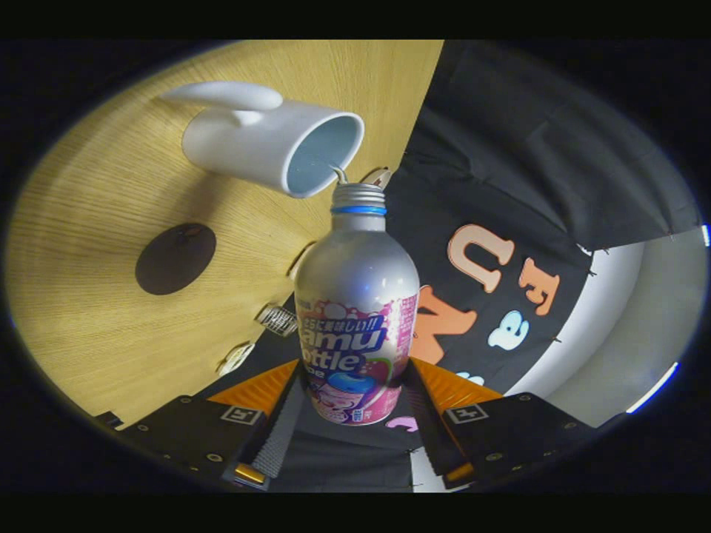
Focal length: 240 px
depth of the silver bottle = 0.10 meters
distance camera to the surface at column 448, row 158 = 0.75 meters
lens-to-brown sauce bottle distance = brown sauce bottle not found
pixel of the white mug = column 272, row 144
